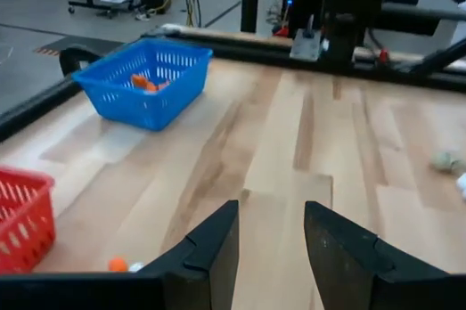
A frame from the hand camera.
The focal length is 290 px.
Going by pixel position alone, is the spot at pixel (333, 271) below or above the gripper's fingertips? below
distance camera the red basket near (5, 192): 21.2 centimeters
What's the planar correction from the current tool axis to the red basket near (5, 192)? 18.9 centimeters left, 3.8 centimeters down
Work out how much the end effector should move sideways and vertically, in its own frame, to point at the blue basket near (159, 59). 14.5 centimeters left, 5.5 centimeters up
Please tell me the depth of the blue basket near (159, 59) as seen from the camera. 44.1 centimeters
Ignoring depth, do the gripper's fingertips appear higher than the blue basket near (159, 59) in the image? no
